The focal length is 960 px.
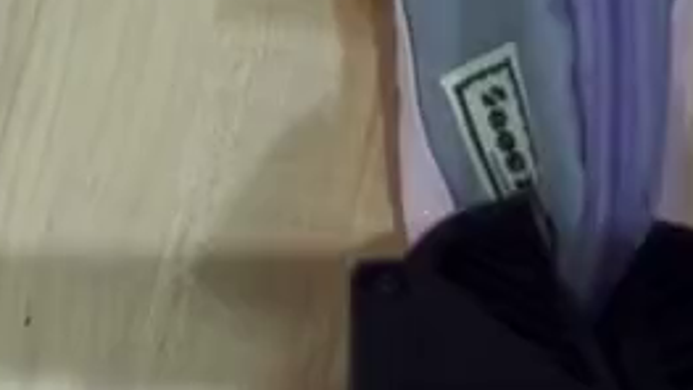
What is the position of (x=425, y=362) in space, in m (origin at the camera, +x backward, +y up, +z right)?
(-0.141, -0.024, 0.012)

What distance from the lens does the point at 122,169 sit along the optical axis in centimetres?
24.7

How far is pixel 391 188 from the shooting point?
10.08 inches

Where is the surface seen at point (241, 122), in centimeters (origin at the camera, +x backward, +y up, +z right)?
(-25.4, 1.9, -2.8)

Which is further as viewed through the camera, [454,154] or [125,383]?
[125,383]

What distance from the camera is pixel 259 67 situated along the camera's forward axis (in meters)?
0.257

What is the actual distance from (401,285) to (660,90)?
0.201 feet

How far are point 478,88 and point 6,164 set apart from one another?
12.6 centimetres

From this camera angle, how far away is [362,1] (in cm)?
26.5

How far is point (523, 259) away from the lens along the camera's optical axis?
16.0cm

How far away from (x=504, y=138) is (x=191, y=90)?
101 mm

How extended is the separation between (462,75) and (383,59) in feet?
0.243

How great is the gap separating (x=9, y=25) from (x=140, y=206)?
2.35 inches

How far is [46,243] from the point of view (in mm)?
240

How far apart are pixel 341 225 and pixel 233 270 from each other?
0.030 metres

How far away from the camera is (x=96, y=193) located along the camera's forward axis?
0.245m

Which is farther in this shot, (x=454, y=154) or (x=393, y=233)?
(x=393, y=233)

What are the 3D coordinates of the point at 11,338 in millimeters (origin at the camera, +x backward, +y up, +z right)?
(-235, -35, -82)

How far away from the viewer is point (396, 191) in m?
0.256

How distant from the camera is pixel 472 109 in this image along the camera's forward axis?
0.619 feet
